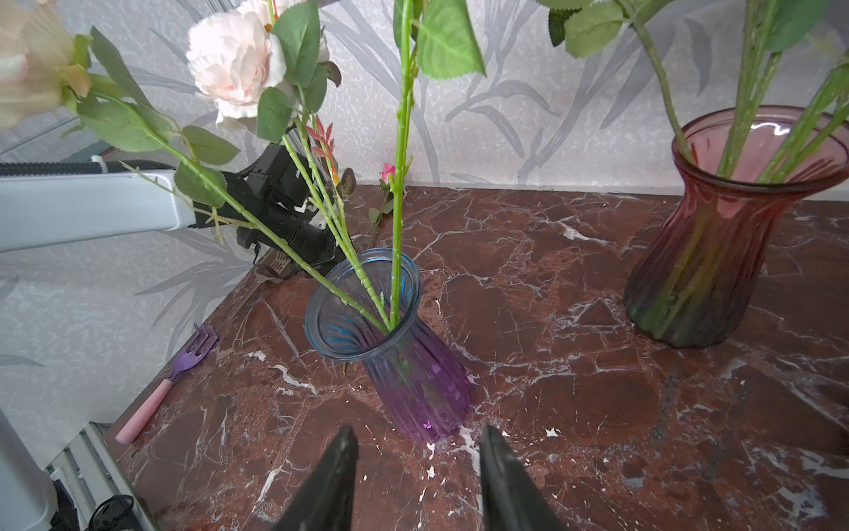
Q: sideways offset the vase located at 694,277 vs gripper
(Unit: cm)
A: Should be 27.2 cm right.
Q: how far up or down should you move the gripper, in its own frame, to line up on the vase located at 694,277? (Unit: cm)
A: The gripper should go 4.9 cm down.
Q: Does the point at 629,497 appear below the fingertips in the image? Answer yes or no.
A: Yes.
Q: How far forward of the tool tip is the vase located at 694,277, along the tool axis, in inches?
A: Still 7.3 in.
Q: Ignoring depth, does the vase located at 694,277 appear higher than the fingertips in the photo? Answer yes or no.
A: Yes.
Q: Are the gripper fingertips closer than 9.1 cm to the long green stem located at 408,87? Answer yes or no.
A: no
